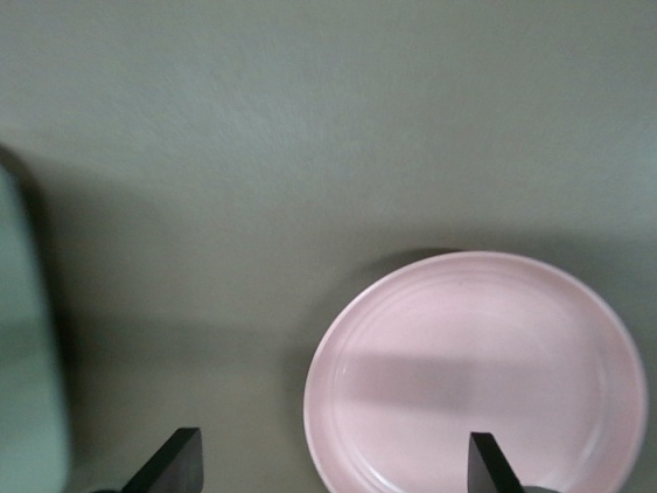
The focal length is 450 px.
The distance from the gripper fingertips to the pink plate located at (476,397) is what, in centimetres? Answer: Approximately 14.0 centimetres.
